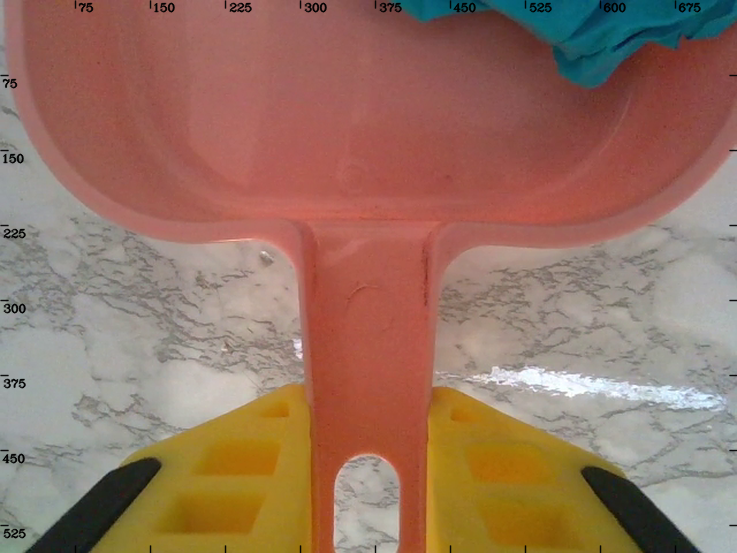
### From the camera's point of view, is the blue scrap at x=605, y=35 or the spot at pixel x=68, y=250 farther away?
the spot at pixel x=68, y=250

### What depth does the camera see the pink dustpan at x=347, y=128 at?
around 11.2 cm

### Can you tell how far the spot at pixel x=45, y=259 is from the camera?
around 13.8 cm

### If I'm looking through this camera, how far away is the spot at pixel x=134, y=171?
around 10.2 cm

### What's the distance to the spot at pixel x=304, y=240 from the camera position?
around 8.3 cm

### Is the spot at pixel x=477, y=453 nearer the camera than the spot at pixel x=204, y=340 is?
yes

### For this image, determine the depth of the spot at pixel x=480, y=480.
around 6.5 cm

